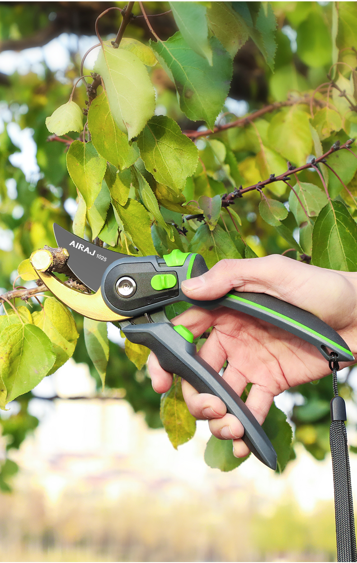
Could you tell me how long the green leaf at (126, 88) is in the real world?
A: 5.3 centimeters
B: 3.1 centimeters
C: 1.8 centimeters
A: 5.3 centimeters
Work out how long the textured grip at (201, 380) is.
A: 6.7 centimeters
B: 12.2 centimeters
B: 12.2 centimeters
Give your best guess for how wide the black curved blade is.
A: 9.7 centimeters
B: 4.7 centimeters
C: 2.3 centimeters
C: 2.3 centimeters
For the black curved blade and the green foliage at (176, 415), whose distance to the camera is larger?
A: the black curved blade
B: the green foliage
B: the green foliage
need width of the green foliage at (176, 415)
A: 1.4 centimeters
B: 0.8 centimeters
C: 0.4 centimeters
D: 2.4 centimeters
D: 2.4 centimeters
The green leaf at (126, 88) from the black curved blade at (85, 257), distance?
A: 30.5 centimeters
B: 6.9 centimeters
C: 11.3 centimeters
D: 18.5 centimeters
C: 11.3 centimeters
